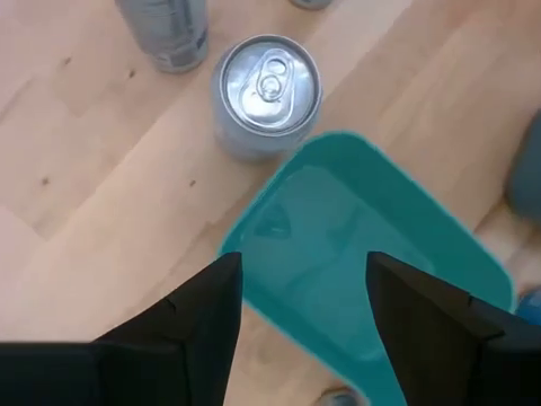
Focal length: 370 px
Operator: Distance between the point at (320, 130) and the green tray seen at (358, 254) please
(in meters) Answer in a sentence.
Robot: Between the point at (320, 130) and the green tray seen at (358, 254), the distance is 0.117 m.
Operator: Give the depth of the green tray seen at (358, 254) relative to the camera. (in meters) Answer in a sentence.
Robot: Seen from the camera, the green tray seen at (358, 254) lies at a depth of 0.331 m.
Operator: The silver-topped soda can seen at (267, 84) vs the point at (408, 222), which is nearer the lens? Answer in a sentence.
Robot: Between the silver-topped soda can seen at (267, 84) and the point at (408, 222), the one that comes first in depth is the silver-topped soda can seen at (267, 84).
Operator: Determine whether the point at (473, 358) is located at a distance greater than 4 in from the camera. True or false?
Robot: False
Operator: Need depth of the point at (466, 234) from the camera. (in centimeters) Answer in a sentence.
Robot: In this image, the depth of the point at (466, 234) is roughly 26.1 cm.
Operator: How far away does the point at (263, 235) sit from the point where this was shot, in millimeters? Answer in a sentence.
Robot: In camera coordinates, the point at (263, 235) has a depth of 318 mm.
